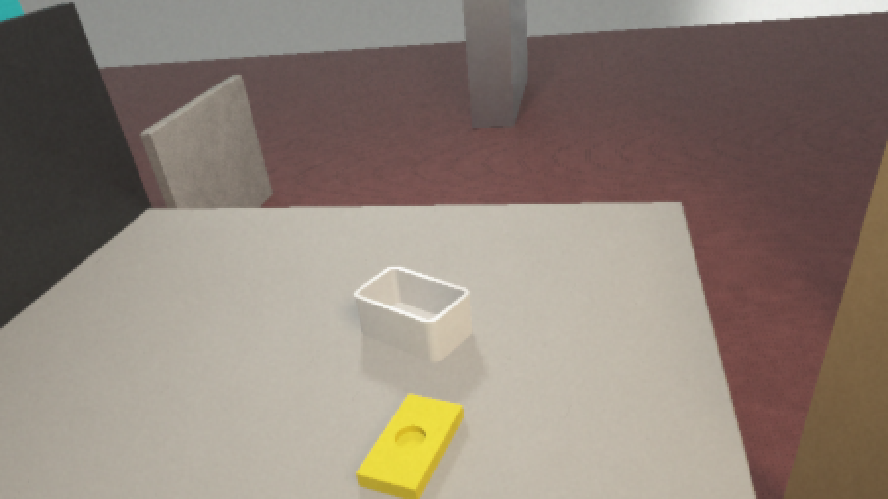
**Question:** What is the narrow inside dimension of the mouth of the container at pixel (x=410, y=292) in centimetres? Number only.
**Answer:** 6.2

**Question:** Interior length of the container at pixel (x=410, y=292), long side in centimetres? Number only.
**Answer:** 10.4

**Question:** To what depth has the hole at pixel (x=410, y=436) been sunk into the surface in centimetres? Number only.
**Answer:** 0.8

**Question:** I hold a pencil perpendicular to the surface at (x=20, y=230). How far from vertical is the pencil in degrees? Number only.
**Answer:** 90

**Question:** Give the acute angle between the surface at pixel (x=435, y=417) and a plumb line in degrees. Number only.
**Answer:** 90

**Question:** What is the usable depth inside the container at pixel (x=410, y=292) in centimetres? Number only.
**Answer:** 4.6

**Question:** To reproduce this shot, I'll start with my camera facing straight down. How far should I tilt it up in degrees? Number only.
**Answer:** 61

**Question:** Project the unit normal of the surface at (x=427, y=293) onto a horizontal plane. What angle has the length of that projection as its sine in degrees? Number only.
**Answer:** 90

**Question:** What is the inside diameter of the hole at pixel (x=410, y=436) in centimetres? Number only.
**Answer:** 2.7

